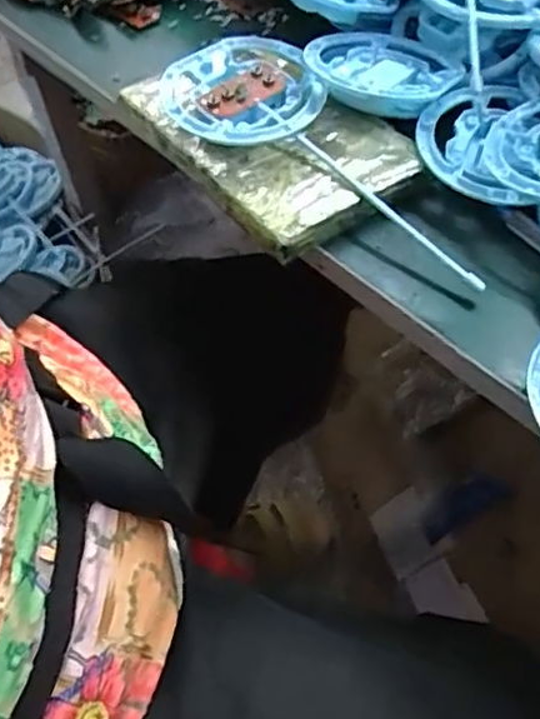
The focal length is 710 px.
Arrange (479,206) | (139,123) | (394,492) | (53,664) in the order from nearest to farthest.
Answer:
(53,664) < (479,206) < (139,123) < (394,492)

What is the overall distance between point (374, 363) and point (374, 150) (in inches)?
26.47

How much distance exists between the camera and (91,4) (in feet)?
2.001

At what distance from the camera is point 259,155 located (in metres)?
0.438

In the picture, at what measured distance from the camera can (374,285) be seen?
0.401 m

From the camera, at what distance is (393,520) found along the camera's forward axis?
39.15 inches

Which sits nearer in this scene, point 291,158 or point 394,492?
point 291,158

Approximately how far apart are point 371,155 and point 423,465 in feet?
2.153

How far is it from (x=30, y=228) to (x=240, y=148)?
26.75 inches

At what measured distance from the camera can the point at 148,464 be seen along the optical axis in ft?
1.106

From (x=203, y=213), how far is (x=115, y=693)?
756 mm

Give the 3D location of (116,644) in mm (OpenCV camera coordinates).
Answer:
(-68, 126, 327)

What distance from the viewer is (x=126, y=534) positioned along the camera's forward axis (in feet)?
1.136

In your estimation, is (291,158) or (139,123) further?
(139,123)

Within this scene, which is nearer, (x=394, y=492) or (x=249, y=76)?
(x=249, y=76)

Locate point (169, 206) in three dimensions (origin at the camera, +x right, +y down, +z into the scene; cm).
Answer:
(-14.3, -22.2, 101.8)

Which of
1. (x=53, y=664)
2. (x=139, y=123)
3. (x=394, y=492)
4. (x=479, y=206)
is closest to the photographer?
(x=53, y=664)

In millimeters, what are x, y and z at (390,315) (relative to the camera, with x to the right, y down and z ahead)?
(69, -26, 401)

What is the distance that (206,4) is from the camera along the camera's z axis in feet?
2.005

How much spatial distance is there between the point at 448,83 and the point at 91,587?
0.360m

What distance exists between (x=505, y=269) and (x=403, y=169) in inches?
3.50

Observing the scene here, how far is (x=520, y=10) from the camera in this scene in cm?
42.9

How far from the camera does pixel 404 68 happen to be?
472 millimetres
